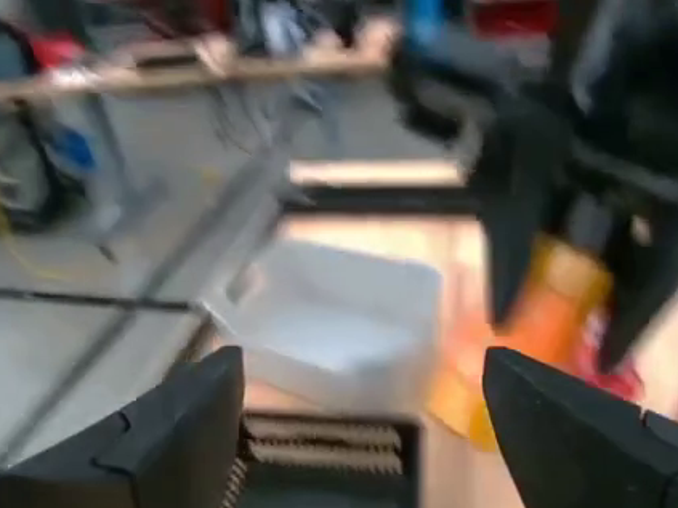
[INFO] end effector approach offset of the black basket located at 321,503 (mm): 210
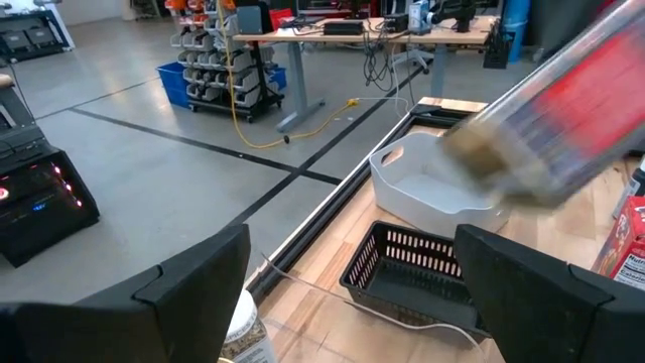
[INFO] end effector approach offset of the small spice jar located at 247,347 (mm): 109
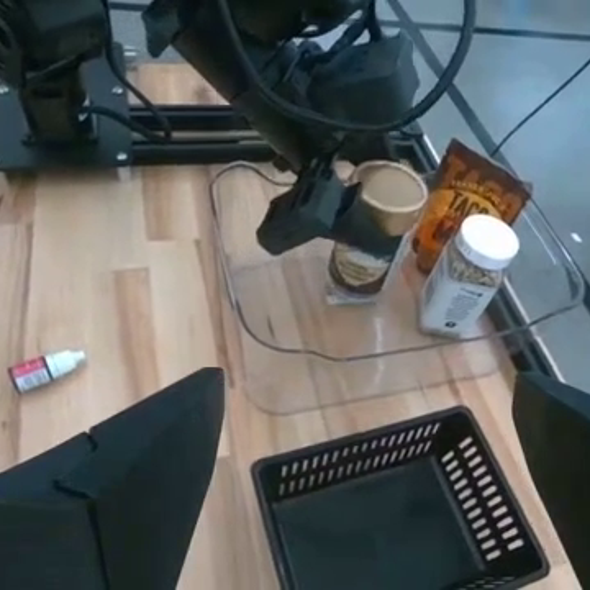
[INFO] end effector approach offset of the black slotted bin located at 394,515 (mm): 194
